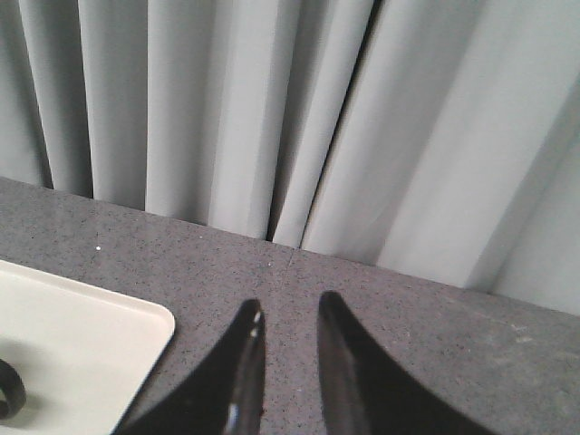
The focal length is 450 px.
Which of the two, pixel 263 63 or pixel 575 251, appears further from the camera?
pixel 575 251

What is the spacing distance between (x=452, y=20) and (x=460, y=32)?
0.063 ft

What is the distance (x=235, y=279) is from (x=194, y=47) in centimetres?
29.5

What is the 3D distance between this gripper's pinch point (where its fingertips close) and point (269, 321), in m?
0.416

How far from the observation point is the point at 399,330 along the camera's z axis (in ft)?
1.772

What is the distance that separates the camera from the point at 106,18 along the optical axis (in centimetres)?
55.5

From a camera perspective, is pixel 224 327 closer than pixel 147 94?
Yes

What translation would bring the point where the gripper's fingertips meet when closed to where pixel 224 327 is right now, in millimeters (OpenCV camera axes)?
(-73, 103, 384)

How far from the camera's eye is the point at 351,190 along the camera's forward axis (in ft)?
1.922

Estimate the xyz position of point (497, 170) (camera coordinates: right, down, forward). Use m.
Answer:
(0.254, -0.044, 0.544)

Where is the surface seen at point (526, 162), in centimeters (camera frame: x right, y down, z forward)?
(27.9, -5.2, 52.4)

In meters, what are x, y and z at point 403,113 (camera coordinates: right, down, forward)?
(0.142, -0.113, 0.545)

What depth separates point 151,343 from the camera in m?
0.464

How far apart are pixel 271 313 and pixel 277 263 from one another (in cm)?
9.3

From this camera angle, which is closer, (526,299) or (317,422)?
(317,422)

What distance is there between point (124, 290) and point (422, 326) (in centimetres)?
36.2

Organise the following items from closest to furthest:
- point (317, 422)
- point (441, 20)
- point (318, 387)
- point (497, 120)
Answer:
point (317, 422) < point (318, 387) < point (441, 20) < point (497, 120)

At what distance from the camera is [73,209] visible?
2.106 feet

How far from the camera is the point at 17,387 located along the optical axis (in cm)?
34.8

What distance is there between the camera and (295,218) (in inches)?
24.50

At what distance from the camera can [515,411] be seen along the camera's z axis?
0.467 metres

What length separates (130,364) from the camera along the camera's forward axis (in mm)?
438

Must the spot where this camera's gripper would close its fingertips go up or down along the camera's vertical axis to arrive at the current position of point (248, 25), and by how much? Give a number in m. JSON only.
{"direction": "up", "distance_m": 0.238}

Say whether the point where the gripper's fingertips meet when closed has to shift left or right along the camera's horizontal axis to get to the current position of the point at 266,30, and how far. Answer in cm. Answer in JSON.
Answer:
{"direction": "left", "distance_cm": 2.6}

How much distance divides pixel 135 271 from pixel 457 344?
40.0 cm

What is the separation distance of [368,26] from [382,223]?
0.885ft

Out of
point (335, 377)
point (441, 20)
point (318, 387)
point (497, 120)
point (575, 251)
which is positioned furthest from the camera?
point (575, 251)
